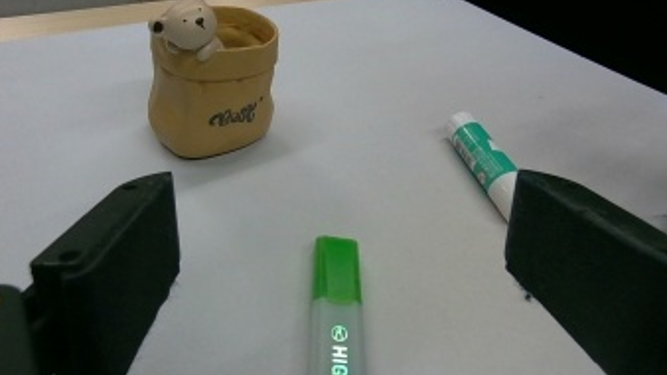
Q1. Scanning the photo bottom row first and moving up, which gets encountered earlier, the bright green cap located at (336, 287) or the bear?
A1. the bright green cap

Q2. Viewing this photo upside down, on which side of the bear does the bright green cap located at (336, 287) appear: left or right?
A2. left

Q3. Suppose a sheet of paper hides the photo's right half. Would most of the bear be hidden?
A3. no

Q4. Trimming the image upward from its lower edge, which of the bright green cap located at (336, 287) or the bear is the last to be trimmed off?
A4. the bear

